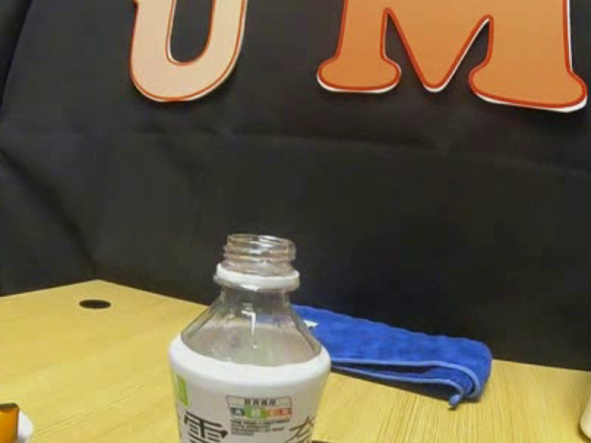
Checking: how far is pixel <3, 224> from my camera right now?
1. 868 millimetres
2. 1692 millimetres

1. 868 millimetres

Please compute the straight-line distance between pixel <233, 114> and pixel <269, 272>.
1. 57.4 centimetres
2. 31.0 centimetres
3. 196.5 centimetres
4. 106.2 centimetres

1. 57.4 centimetres

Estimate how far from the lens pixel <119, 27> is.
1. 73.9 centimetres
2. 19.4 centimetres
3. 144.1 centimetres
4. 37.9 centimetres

1. 73.9 centimetres

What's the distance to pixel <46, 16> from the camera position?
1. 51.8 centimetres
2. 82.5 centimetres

2. 82.5 centimetres

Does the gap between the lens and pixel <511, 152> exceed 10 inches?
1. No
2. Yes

2. Yes

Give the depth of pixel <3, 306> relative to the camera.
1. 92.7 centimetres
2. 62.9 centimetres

2. 62.9 centimetres

